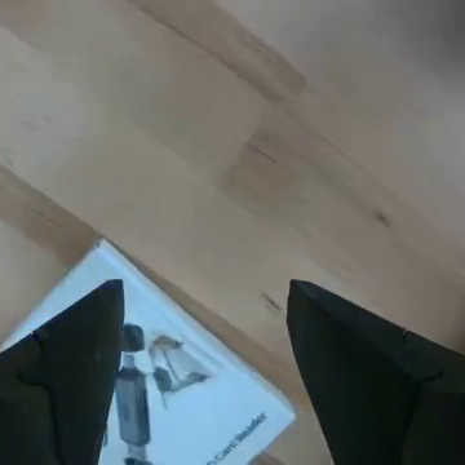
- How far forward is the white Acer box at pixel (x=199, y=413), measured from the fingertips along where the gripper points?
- approximately 0.047 metres
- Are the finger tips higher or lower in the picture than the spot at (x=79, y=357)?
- higher
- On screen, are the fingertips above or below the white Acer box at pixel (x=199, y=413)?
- above
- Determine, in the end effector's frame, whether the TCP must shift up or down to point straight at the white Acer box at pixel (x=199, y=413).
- down
